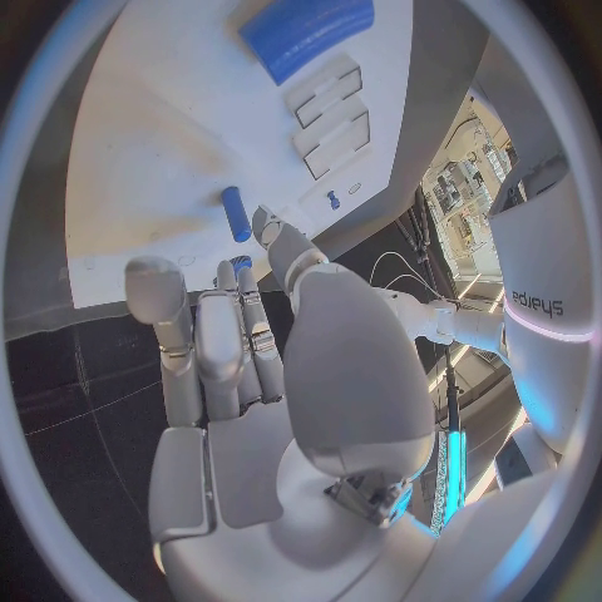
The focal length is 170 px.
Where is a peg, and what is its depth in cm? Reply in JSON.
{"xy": [236, 213], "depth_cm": 12.4}
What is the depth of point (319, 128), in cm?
10.7
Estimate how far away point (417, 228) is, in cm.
64.7
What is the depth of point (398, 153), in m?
0.20
